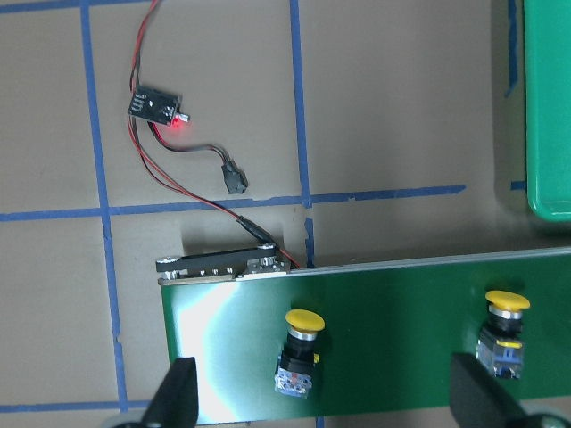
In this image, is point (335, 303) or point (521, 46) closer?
point (335, 303)

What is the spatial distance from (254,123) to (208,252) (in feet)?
0.530

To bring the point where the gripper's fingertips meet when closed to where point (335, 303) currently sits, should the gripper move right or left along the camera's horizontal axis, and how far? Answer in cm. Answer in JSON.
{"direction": "right", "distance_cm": 3.6}

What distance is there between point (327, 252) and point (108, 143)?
28.7 cm

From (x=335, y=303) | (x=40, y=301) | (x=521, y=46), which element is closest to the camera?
(x=335, y=303)

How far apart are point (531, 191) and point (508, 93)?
0.115m

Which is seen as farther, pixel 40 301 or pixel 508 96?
pixel 40 301

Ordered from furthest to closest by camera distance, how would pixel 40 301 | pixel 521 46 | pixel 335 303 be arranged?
pixel 40 301 > pixel 521 46 > pixel 335 303

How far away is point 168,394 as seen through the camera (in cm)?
11.9

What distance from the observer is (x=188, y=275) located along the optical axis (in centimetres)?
43.5

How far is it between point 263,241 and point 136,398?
0.252 metres

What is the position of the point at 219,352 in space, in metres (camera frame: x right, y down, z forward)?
(-0.070, 0.141, 0.426)

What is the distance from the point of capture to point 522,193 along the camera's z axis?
1.572 ft

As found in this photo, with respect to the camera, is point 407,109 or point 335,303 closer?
point 335,303

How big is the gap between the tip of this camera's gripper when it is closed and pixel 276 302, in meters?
0.263

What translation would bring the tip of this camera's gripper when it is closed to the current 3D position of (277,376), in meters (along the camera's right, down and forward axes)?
(-0.023, 0.104, 0.255)

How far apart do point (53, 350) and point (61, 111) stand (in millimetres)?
289

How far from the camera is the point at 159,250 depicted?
49.2 centimetres

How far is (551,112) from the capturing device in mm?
469

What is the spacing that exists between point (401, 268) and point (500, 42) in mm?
284

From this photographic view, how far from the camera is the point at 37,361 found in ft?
1.663

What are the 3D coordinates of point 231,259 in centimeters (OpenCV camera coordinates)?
(-6.0, 4.7, 43.6)

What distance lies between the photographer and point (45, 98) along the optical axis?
1.574 ft

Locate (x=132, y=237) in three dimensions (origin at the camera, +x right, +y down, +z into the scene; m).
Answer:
(-0.185, 0.026, 0.492)

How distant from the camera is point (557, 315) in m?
0.418

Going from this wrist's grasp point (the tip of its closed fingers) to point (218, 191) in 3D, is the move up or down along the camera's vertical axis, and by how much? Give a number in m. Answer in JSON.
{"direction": "up", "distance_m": 0.086}

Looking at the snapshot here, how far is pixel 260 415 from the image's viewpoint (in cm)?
43.0
